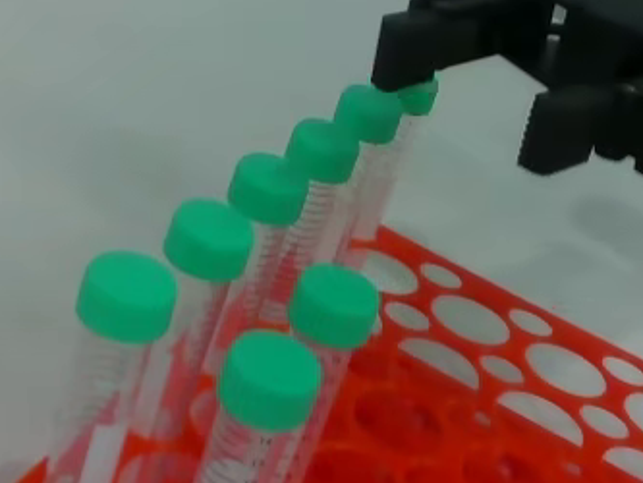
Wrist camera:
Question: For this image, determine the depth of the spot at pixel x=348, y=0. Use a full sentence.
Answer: The spot at pixel x=348, y=0 is at a depth of 32.0 inches.

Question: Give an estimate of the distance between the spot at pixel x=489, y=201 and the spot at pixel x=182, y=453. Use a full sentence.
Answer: The distance of the spot at pixel x=489, y=201 from the spot at pixel x=182, y=453 is about 13.4 inches.

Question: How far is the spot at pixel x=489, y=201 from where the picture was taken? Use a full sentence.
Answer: The camera sees the spot at pixel x=489, y=201 at a depth of 24.4 inches.

